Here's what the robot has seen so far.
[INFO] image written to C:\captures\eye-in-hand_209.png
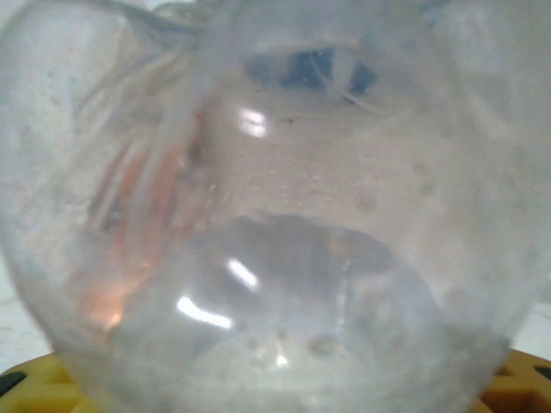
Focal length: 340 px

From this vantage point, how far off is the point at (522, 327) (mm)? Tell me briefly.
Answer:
185 millimetres, roughly.
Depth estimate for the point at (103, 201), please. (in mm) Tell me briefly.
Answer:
Roughly 135 millimetres.
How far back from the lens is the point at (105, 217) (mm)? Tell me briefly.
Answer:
Somewhere near 132 millimetres.
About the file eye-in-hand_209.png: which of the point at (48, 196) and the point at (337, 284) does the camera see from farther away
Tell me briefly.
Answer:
That's the point at (48, 196).
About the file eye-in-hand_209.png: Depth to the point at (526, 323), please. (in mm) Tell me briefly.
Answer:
It's 182 millimetres away.
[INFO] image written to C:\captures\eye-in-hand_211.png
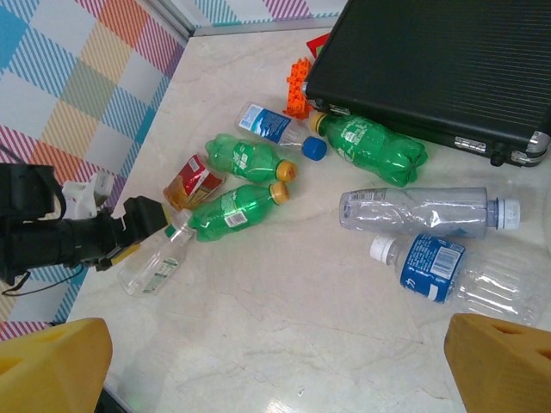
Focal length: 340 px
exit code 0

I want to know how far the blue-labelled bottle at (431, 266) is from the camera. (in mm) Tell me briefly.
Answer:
The blue-labelled bottle at (431, 266) sits about 329 millimetres away.
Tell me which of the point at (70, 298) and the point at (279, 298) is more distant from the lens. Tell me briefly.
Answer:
The more distant is the point at (70, 298).
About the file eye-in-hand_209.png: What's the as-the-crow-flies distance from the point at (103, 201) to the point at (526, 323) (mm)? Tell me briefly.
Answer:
approx 221 millimetres
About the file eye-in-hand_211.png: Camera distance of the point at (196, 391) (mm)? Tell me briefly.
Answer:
Roughly 489 millimetres from the viewpoint.
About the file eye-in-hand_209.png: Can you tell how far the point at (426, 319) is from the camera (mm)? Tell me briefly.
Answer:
Roughly 114 millimetres.
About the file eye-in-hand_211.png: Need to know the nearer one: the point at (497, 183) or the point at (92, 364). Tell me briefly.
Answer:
The point at (92, 364).
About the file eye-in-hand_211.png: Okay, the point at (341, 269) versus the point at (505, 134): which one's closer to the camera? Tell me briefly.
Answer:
Closer: the point at (505, 134)
